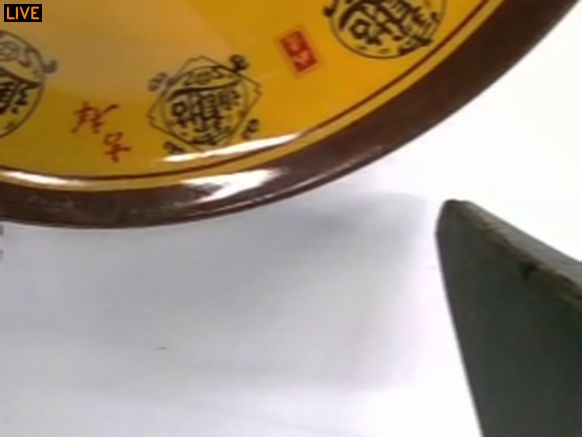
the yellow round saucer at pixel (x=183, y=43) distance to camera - 13.7 cm
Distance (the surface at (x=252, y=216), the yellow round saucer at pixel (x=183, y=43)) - 4.7 cm
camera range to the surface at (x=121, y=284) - 17.5 cm
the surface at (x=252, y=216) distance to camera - 16.9 cm
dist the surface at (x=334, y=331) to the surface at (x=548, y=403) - 8.3 cm
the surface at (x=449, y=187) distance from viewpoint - 16.9 cm
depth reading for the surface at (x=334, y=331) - 18.3 cm
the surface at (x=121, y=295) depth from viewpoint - 17.6 cm
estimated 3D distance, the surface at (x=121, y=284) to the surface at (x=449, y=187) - 7.7 cm
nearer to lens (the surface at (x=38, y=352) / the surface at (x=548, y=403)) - the surface at (x=548, y=403)
